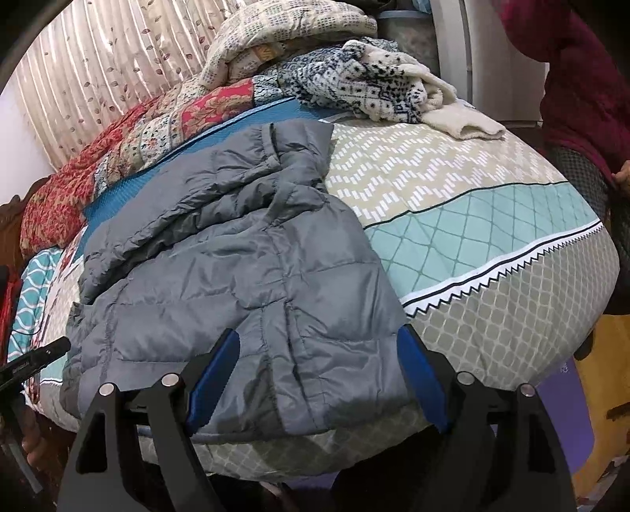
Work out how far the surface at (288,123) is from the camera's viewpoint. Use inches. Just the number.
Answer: 11.4
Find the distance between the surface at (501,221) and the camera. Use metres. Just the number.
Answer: 0.177
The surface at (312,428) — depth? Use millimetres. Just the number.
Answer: 120
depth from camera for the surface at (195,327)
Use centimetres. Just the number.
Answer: 15.4
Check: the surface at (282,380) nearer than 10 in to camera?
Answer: Yep
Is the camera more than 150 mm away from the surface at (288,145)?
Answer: Yep
